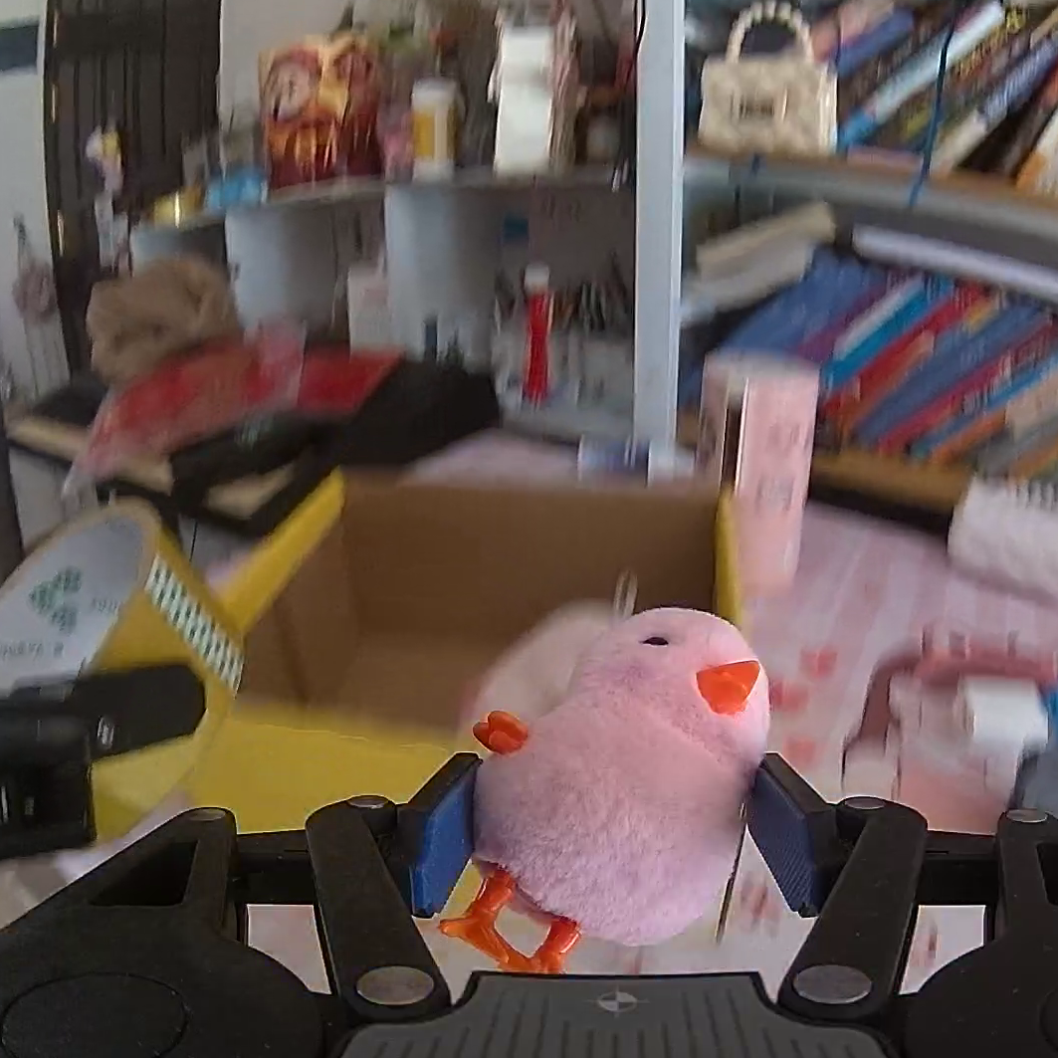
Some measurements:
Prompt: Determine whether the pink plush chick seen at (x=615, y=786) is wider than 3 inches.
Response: No

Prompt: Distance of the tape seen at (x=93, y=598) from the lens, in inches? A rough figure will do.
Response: About 7 inches from the camera.

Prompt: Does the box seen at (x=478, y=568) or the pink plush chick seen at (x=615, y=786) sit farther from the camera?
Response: The box, I'd say.

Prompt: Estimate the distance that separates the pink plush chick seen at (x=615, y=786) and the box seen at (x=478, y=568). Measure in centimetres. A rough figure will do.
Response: The distance is about 34 centimetres.

